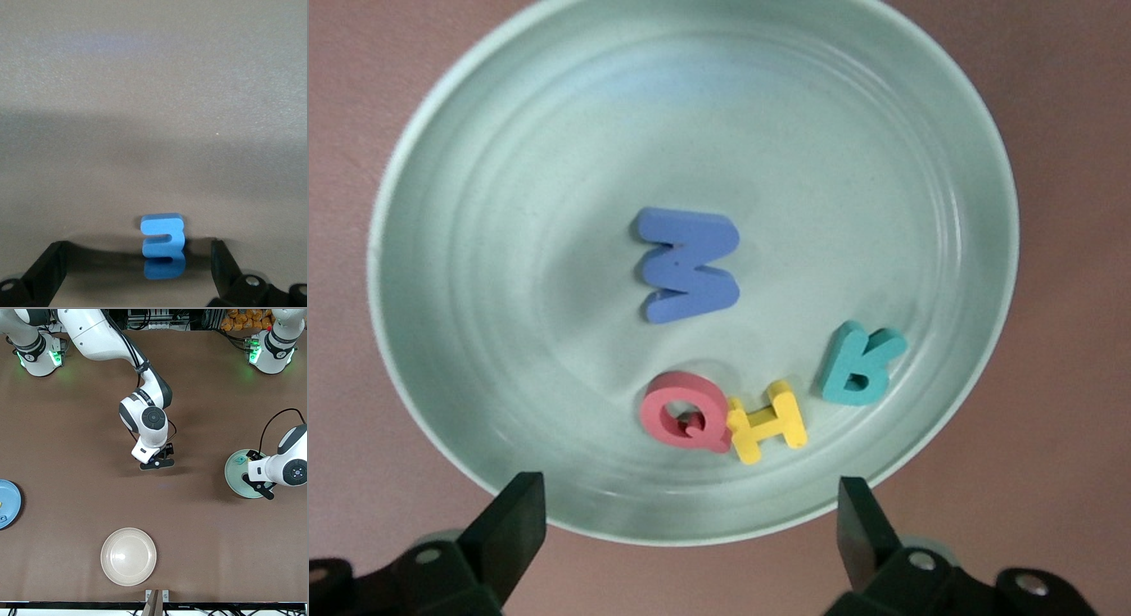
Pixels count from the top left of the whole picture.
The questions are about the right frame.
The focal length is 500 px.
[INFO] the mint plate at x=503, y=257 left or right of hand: left
